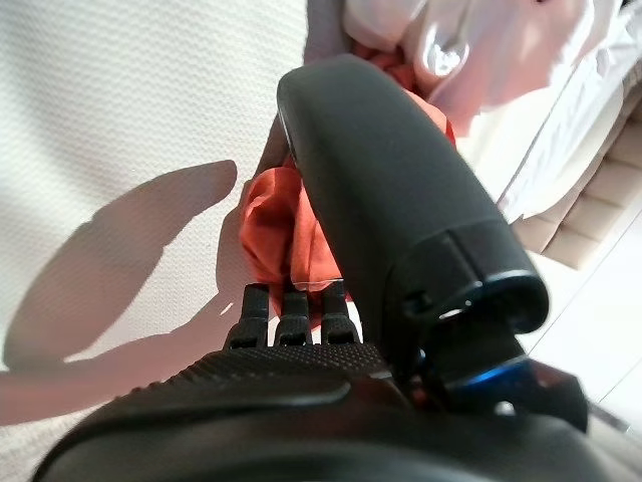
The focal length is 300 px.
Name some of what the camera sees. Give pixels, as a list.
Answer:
- white garment [482,70]
- red-orange garment [273,240]

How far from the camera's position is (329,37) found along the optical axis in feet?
0.546

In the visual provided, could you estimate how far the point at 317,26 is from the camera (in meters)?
0.159

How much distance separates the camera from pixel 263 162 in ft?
0.609

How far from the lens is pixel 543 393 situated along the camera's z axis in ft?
0.157

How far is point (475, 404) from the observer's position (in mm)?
48

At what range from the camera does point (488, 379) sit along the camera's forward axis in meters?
0.048
